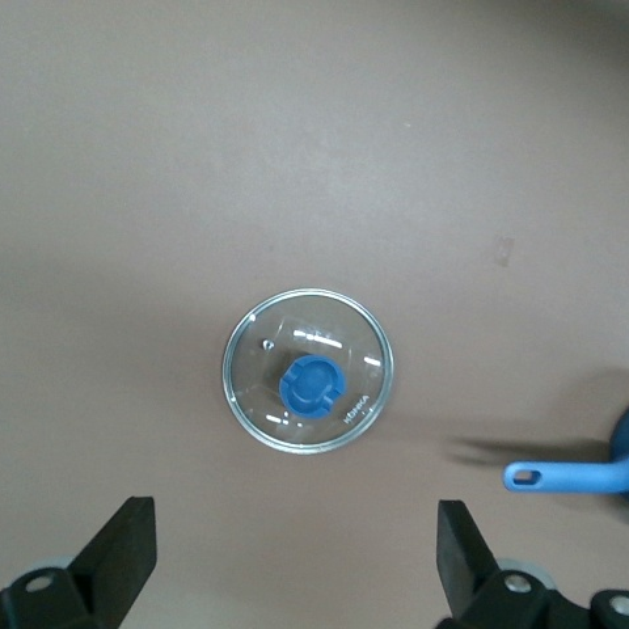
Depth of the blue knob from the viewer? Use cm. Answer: 47.1
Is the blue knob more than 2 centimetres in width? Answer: yes
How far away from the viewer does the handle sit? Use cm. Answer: 47.8
